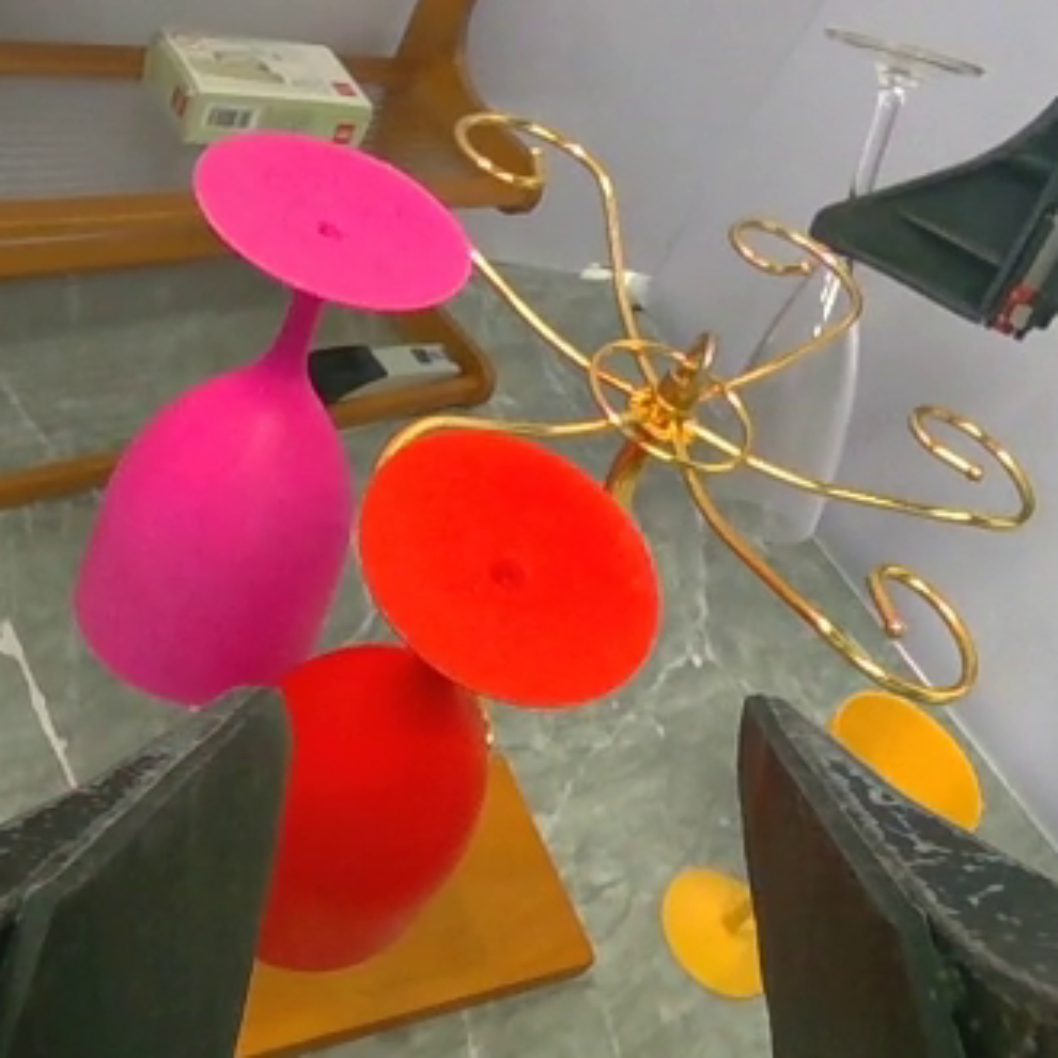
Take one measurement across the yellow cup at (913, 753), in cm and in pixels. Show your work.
Real span: about 7.7 cm
Opposite edges: (851, 699), (980, 810)
Span in pixels = sqrt((980 - 851)^2 + (810 - 699)^2) = 170 px
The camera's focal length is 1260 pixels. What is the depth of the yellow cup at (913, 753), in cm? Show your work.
Depth = focal length * real span / span in pixels = 1260 * 7.7 / 170 = 57.1 cm
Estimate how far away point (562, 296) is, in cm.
105.8
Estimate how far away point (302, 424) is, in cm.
37.1
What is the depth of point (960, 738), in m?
0.904
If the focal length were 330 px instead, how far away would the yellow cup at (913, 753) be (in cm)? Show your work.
Depth = focal length * real span / span in pixels = 330 * 7.7 / 170 = 14.9 cm
